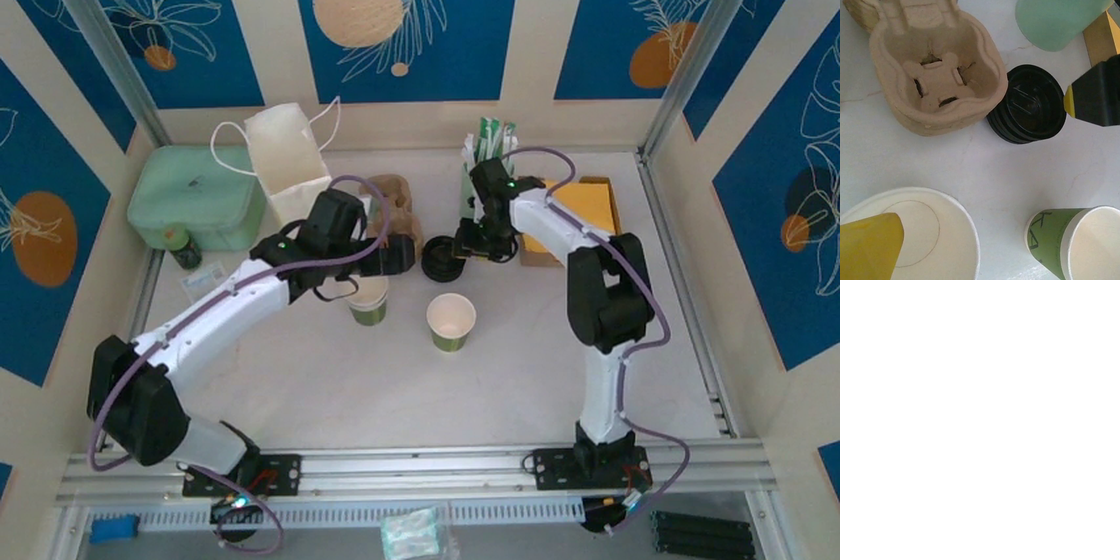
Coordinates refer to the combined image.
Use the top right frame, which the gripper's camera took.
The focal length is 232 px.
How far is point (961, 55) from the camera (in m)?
0.246
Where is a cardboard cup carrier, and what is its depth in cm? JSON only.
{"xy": [934, 68], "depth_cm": 23.6}
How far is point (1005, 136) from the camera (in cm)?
28.3
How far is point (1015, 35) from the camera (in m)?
0.346
